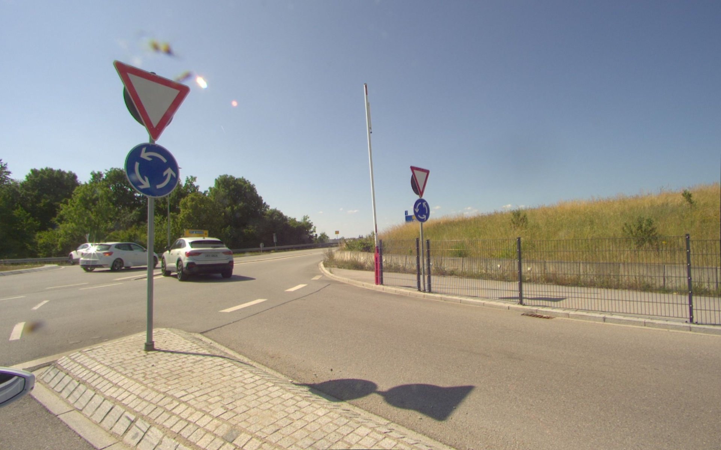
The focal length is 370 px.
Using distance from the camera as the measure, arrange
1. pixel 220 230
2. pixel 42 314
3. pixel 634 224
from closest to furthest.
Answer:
1. pixel 42 314
2. pixel 634 224
3. pixel 220 230

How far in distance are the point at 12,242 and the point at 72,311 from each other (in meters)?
46.0

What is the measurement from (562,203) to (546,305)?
16772 millimetres

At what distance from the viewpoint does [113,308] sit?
308 inches

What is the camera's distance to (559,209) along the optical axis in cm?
2172

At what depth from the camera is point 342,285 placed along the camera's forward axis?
1137 cm

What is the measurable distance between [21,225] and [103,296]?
154 ft

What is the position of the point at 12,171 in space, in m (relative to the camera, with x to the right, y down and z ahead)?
(-54.11, -9.07, 57.30)

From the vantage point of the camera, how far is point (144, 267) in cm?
2023

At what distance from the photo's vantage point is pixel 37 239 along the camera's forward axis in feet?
134

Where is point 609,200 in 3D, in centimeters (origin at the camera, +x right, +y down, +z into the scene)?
(1387, -168, 2055)

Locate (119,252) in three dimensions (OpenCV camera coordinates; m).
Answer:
(-12.00, 1.01, 18.30)

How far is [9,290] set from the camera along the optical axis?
10946 millimetres

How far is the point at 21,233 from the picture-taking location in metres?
42.0

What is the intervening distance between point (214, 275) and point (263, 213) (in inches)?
2230

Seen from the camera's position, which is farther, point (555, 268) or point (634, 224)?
point (634, 224)

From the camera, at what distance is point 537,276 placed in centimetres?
1193

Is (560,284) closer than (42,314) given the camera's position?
No

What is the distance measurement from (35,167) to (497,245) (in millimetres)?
68445

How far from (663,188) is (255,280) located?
22.9 meters

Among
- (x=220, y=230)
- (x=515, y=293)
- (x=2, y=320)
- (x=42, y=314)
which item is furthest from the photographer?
(x=220, y=230)

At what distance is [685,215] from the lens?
15440 mm

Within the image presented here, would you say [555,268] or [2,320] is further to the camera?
[555,268]
